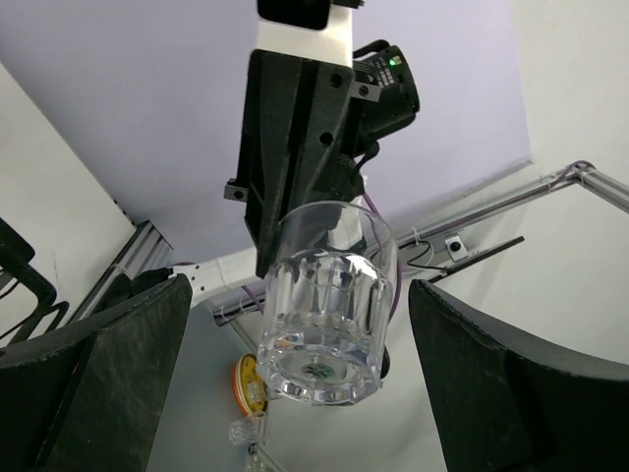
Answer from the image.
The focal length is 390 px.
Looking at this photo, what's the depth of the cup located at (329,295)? The camera is 0.145 m from the cup located at (329,295).
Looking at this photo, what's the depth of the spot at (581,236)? The camera is 1.026 m from the spot at (581,236).
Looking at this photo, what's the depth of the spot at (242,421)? The camera is 0.883 m from the spot at (242,421).
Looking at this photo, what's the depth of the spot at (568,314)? The camera is 1.162 m from the spot at (568,314).
